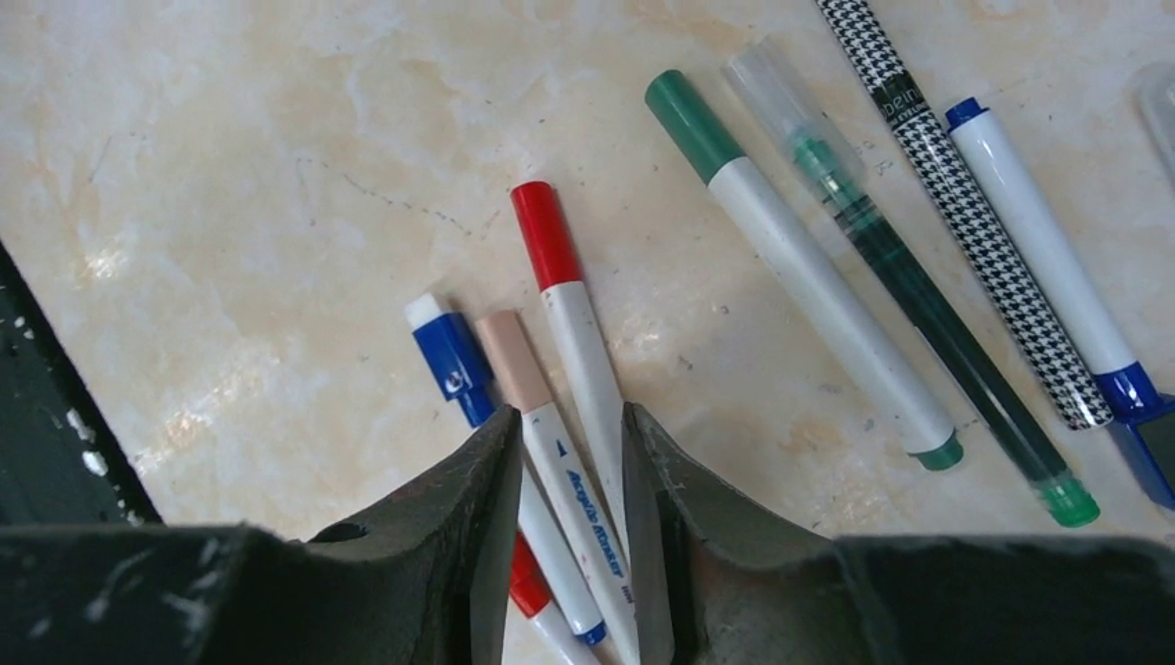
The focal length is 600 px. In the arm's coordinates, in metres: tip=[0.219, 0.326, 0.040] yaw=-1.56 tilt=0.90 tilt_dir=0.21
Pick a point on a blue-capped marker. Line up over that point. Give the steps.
Blue-capped marker: at (1143, 409)
Where the gripper would land: (591, 409)
Error right in the image ≈ 0.129 m
Error up in the image ≈ 0.005 m
Image right, in the arm's axes = (cos(yaw), sin(yaw)) = (cos(-1.56), sin(-1.56)) = (0.011, -1.000)
Image up, in the arm's axes = (-sin(yaw), cos(yaw)) = (1.000, 0.011)
Move = error right × image right + error up × image up = 0.129 × (0.011, -1.000) + 0.005 × (1.000, 0.011) = (0.006, -0.129) m
New position = tip + move = (0.219, 0.326) + (0.006, -0.129) = (0.225, 0.197) m
Distance to move = √(0.006² + (-0.129)²) = 0.129 m
Already lined up (within 0.02 m)? 0.129 ≥ 0.02, so no
